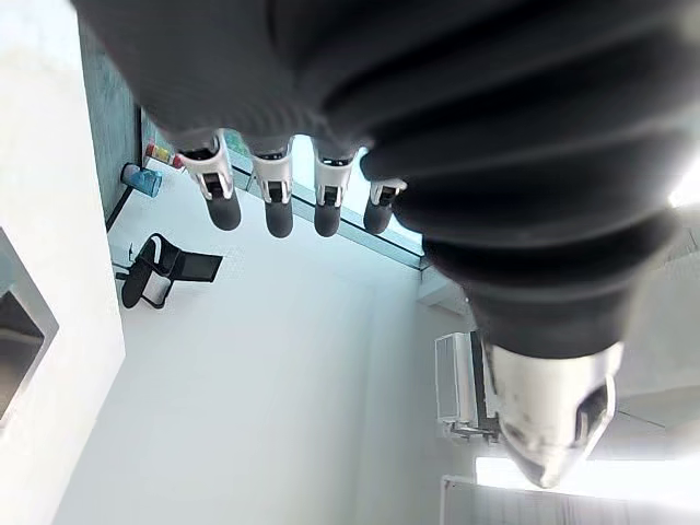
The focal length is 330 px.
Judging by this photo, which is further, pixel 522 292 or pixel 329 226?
pixel 329 226

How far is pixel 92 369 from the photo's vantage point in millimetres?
733

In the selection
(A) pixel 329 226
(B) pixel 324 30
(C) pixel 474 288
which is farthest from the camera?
(A) pixel 329 226

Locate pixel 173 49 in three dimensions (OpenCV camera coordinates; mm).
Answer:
(-39, -46, 69)

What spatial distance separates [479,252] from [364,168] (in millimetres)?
35

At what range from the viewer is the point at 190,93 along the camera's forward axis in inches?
3.12

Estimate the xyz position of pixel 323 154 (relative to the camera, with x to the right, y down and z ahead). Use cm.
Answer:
(-1.5, -4.9, 13.9)

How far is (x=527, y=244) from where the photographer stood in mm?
70

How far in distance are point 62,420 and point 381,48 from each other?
2.947 ft

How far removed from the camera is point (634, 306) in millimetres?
84

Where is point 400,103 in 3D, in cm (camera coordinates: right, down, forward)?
(0.8, -3.3, 6.6)

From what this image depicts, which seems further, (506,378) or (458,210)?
(506,378)

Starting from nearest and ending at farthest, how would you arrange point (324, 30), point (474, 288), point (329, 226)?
point (324, 30), point (474, 288), point (329, 226)

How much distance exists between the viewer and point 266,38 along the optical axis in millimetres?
67

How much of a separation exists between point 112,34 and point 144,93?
0.015 metres

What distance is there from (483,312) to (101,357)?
943 millimetres

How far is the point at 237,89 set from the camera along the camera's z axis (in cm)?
7.7

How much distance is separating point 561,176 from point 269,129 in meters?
0.071

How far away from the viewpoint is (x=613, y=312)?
78 mm

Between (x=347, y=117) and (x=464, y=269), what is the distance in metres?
0.045

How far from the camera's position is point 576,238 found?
6.7 cm

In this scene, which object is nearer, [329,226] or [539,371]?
[539,371]

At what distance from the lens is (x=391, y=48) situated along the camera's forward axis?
0.061 metres
